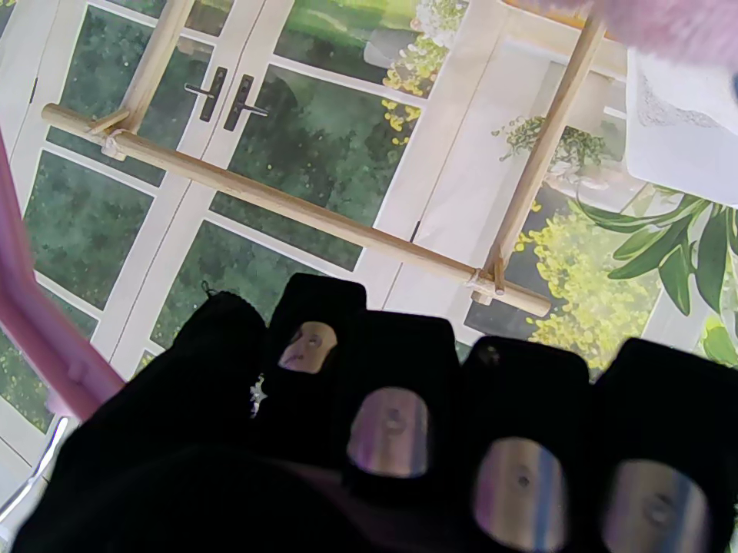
Q1. Which one is more distant from the lens: point [470, 94] or point [560, 466]?
A1. point [470, 94]

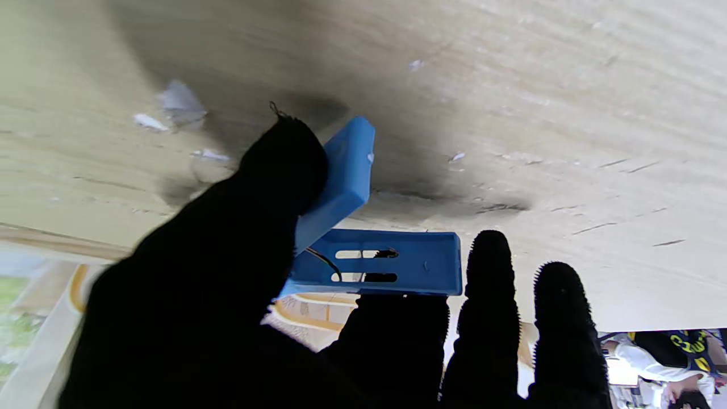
Q2. Which one is more distant from the lens: point [120, 211] or point [677, 199]?
A2. point [120, 211]

